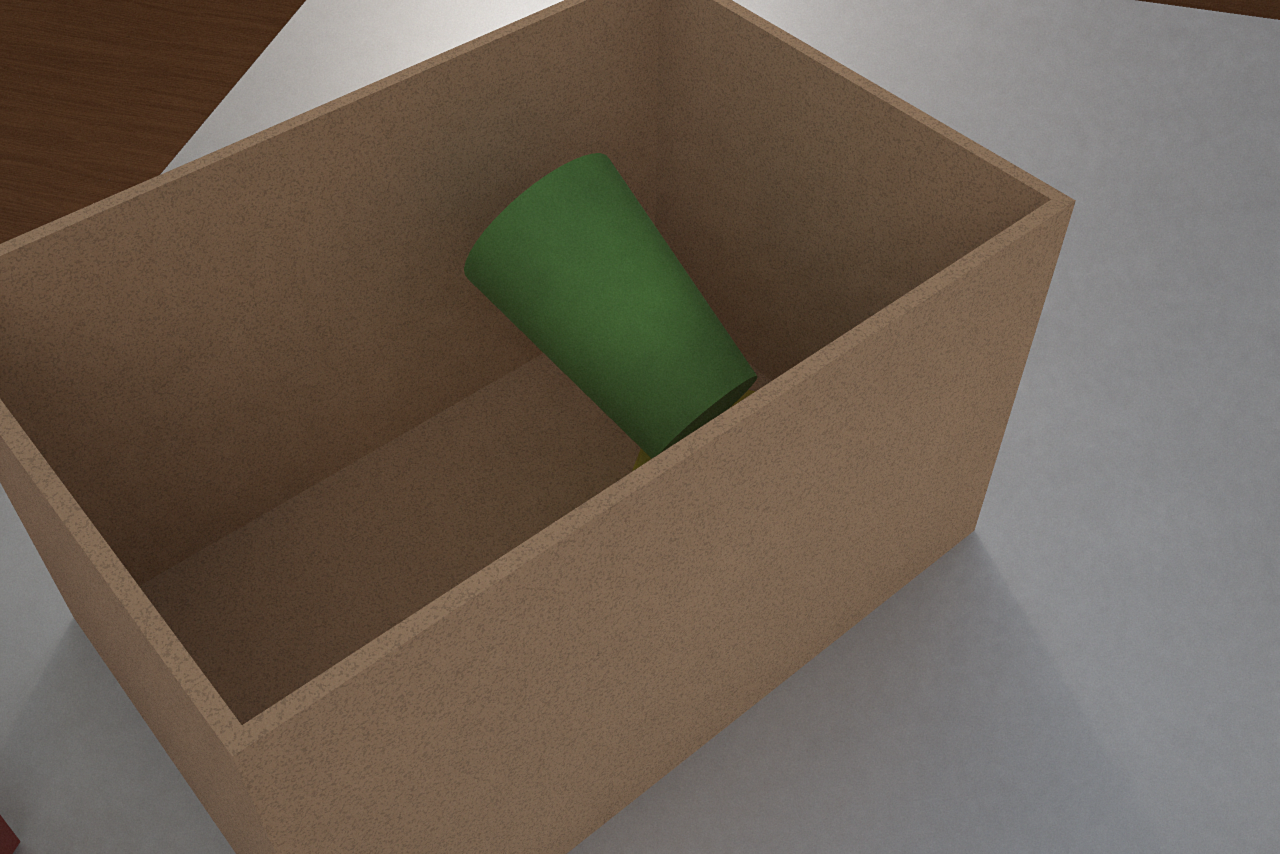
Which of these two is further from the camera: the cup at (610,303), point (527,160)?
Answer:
point (527,160)
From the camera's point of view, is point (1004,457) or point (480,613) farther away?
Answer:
point (1004,457)
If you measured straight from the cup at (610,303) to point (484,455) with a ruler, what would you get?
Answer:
13.5 centimetres
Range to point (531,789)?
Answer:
40.6 centimetres
